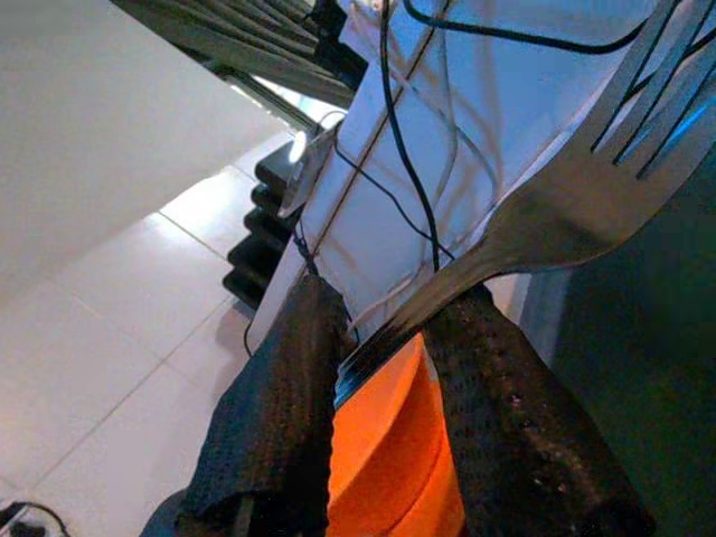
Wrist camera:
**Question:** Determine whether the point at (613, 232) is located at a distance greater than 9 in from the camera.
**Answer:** No.

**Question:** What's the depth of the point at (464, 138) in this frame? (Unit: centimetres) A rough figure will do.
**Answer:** Approx. 48 cm.

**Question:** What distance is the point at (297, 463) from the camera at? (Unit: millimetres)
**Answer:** Approx. 60 mm.

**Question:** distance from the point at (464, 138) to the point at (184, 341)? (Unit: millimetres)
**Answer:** Approx. 708 mm.

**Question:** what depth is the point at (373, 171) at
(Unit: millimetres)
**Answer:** Approx. 553 mm.

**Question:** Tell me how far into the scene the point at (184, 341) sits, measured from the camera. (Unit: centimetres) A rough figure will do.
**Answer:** Approx. 91 cm.

